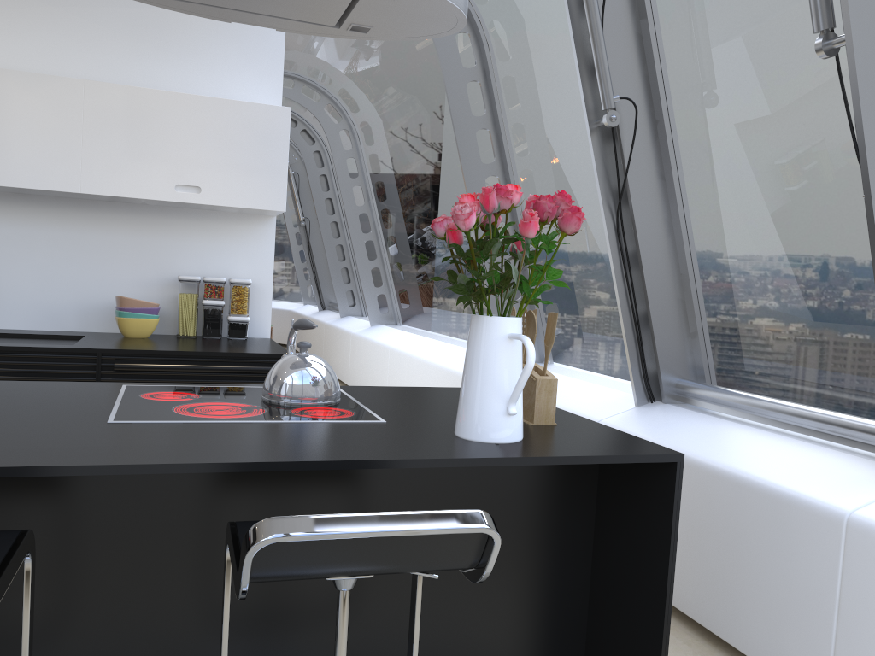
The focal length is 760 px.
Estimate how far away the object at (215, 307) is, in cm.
392.3
